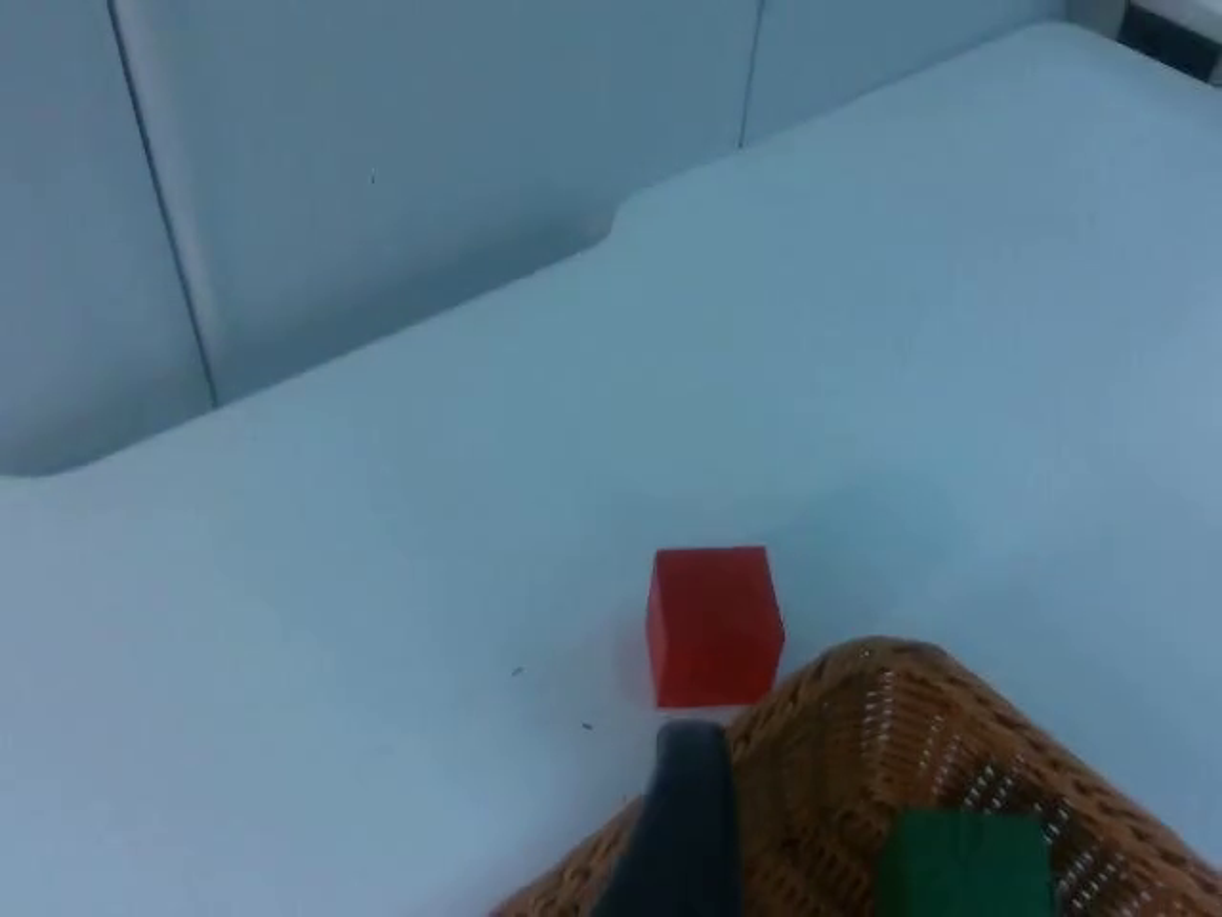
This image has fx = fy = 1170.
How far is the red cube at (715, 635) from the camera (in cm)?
49.6
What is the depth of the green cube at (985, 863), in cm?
39.2
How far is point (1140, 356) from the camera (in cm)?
68.4
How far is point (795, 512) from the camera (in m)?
0.585
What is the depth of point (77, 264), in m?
0.544
